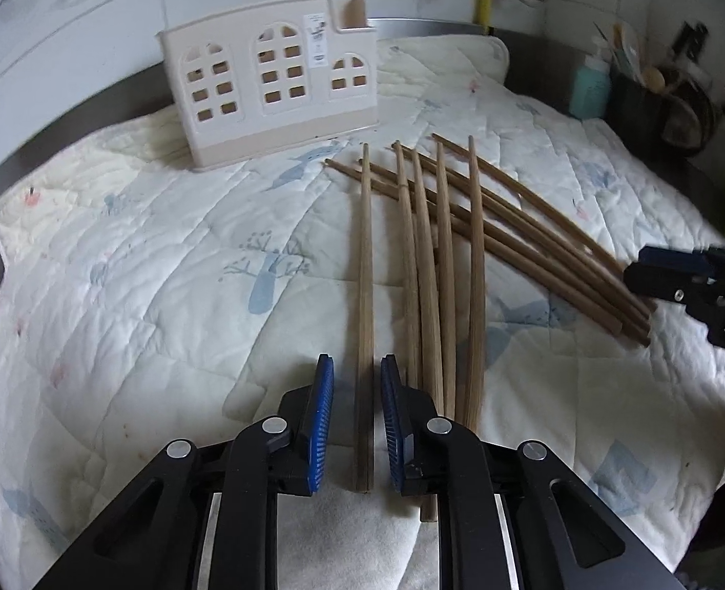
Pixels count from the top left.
**Please tell me whether pixel [425, 99] or pixel [144, 155] is farther from the camera.
A. pixel [425, 99]
B. pixel [144, 155]**
A

**distance camera pixel [343, 488]
A. 2 centimeters
B. 10 centimeters
C. 5 centimeters
D. 3 centimeters**
B

**What margin of depth does pixel [378, 342] have over pixel [441, 436]?
A. 2 centimeters
B. 1 centimeter
C. 6 centimeters
D. 4 centimeters**
C

**If I'm looking through this camera, how far away is pixel [536, 45]?
A. 39 centimeters
B. 25 centimeters
C. 96 centimeters
D. 61 centimeters**
A

**So how far away from us is pixel [601, 140] in this picture?
A. 55 centimeters
B. 109 centimeters
C. 28 centimeters
D. 216 centimeters**
C

**Any idea how far pixel [601, 140] is from pixel [536, 45]?
A. 9 centimeters
B. 16 centimeters
C. 5 centimeters
D. 30 centimeters**
D

**Give me the direct distance from pixel [441, 436] to pixel [144, 155].
A. 37 centimeters
B. 8 centimeters
C. 3 centimeters
D. 17 centimeters**
A

**how far apart pixel [425, 99] and pixel [378, 342]
A. 17 centimeters
B. 35 centimeters
C. 75 centimeters**
B

